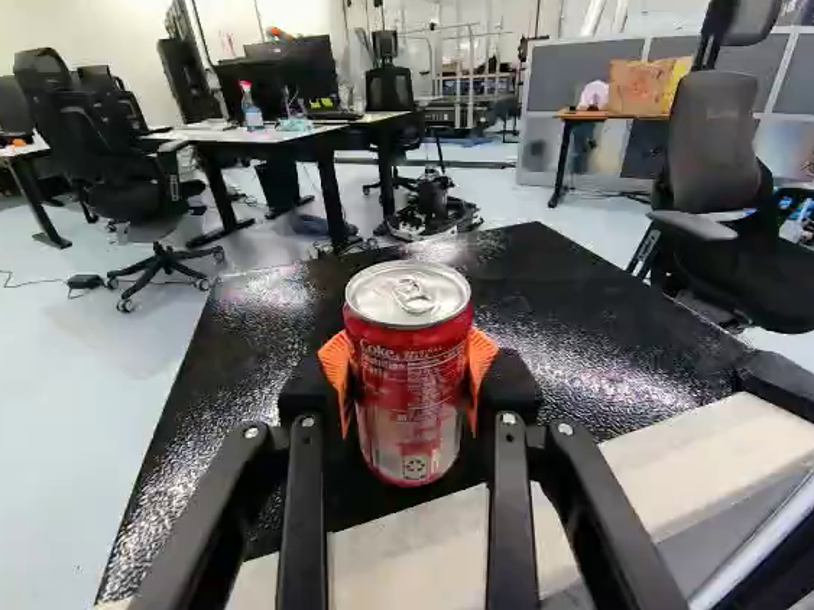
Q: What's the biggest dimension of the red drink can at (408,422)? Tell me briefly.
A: About 11.4 cm, I think.
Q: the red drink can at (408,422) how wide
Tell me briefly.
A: Something like 5.0 cm.
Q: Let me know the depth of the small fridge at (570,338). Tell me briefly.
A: Depth: 30.4 cm.
